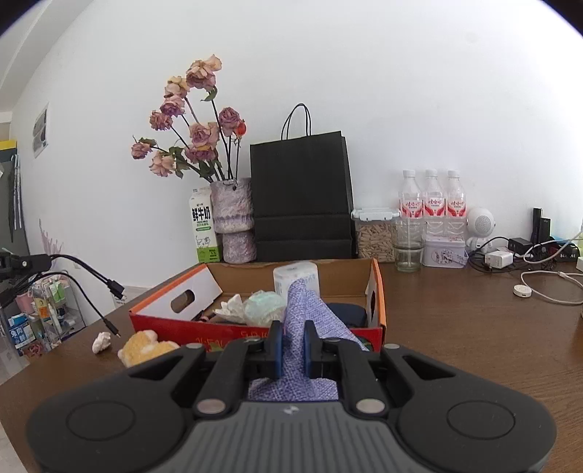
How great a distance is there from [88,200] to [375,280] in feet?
4.694

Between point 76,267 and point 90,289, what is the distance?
17.9cm

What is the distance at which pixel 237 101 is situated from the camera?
2.383 ft

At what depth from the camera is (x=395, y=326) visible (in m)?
0.362

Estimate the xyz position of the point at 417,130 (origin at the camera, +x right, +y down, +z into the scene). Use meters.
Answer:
(0.332, -0.352, 0.600)

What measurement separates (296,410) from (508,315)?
434mm

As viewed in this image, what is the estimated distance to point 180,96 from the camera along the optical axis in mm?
540

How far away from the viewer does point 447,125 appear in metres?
0.567

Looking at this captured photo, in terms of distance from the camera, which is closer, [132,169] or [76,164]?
[132,169]

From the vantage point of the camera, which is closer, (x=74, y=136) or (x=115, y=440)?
(x=115, y=440)

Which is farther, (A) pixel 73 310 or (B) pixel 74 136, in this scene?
(A) pixel 73 310

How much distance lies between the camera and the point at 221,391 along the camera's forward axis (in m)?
0.061

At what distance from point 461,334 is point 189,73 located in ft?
2.216

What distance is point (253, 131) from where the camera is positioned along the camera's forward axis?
74.2 centimetres

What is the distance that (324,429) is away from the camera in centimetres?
4.7

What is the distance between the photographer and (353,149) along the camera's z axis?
2.210ft

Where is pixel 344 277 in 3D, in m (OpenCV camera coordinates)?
(0.090, 0.026, 0.464)
